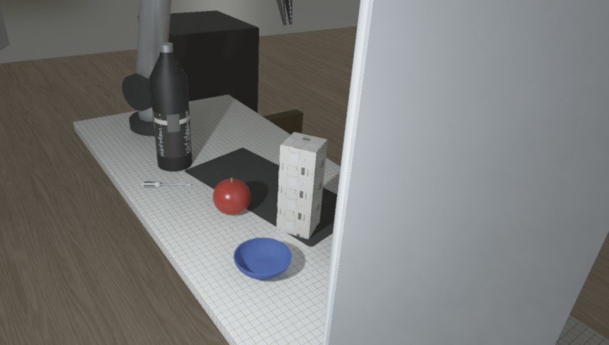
Let me know the depth of the screwdriver at column 158, row 184.
a. 1677 mm b. 736 mm c. 1111 mm
c
I need to know which is nearer the camera, the box at column 301, row 184 or the bottle at column 171, row 111.
a. the box b. the bottle
a
What's the camera depth reading for the bowl at column 262, row 258?
a. 2047 mm b. 913 mm c. 1367 mm d. 3065 mm
b
From the camera's viewpoint, is the spot at column 268, row 179 closer in than the spot at column 564, row 332?
a. No b. Yes
a
Distance from the spot at column 564, row 332 to the spot at column 184, row 152?
a. 1759 mm b. 232 mm c. 896 mm d. 456 mm
c
Which object, the spot at column 298, row 315 or the spot at column 536, row 7, has more distance to the camera?
a. the spot at column 298, row 315 b. the spot at column 536, row 7
a
What depth would a depth sensor at the camera report for the spot at column 193, row 113?
a. 707 mm b. 1524 mm
b
Can you tell how far the spot at column 184, row 152 is from the camera?
a. 1178 mm b. 701 mm
a
